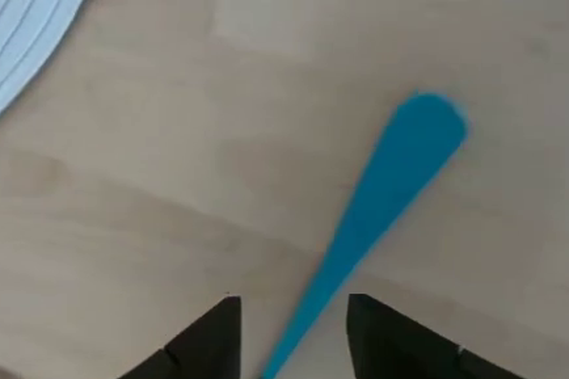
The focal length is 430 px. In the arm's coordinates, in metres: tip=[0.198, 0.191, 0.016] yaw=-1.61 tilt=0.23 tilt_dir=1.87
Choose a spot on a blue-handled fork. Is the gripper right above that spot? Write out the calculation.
Blue-handled fork: pixel (363, 236)
Going straight down, the gripper lands at: (303, 267)
Error right in the image: about 0.017 m
Error up in the image: about 0.012 m
Image right, in the arm's axes = (cos(yaw), sin(yaw)) = (cos(-1.61), sin(-1.61)) = (-0.039, -0.999)
Image up, in the arm's axes = (-sin(yaw), cos(yaw)) = (0.999, -0.039)
Move = error right * image right + error up * image up = 0.017 * (-0.039, -0.999) + 0.012 * (0.999, -0.039) = (0.011, -0.017) m
New position = tip + move = (0.198, 0.191) + (0.011, -0.017) = (0.209, 0.174) m
Length of the move = sqrt(0.011^2 + (-0.017)^2) = 0.02025 m
Lined up (within 0.02 m)? 0.02025 >= 0.02, so no
